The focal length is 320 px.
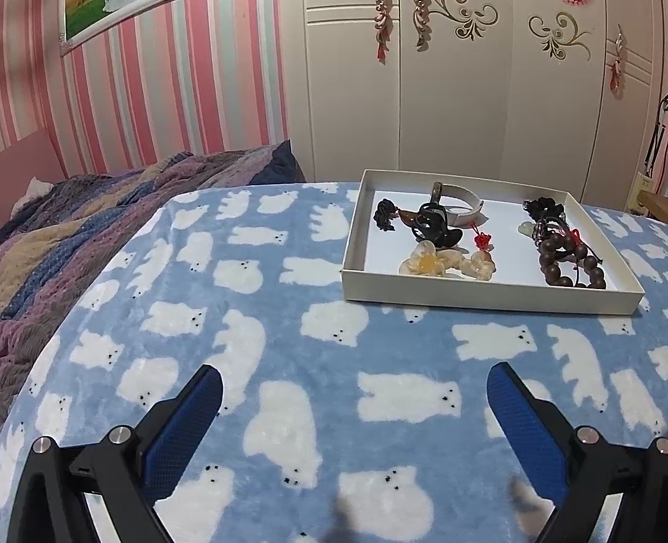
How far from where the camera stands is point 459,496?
0.150 meters

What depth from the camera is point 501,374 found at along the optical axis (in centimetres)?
9.6

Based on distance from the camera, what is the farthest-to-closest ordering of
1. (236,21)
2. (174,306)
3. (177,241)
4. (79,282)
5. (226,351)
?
(236,21), (79,282), (177,241), (174,306), (226,351)

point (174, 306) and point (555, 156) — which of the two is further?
point (555, 156)

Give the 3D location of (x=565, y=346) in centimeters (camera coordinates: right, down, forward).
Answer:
(20.5, 6.7, 22.8)

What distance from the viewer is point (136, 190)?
1.135 metres

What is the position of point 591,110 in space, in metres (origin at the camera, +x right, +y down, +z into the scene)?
(0.959, -0.623, 0.814)

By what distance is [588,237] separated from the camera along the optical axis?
1.129 ft

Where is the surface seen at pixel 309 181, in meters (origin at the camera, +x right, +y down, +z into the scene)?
(-0.095, -0.345, 1.206)

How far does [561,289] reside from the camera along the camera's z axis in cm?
23.9

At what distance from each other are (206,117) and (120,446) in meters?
1.959

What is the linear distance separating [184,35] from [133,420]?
195.3 cm

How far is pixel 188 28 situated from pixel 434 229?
1.874 metres

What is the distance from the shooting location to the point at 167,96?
1547 mm

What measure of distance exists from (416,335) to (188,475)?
0.676 feet

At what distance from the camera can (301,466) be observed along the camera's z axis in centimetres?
17.6

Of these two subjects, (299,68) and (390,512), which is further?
(299,68)

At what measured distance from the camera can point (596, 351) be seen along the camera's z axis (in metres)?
0.217

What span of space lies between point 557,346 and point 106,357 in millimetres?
414

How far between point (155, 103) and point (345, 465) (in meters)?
2.129

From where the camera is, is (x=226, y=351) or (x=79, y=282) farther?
(x=79, y=282)

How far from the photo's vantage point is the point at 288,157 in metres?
1.135

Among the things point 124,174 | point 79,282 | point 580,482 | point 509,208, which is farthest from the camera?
point 124,174
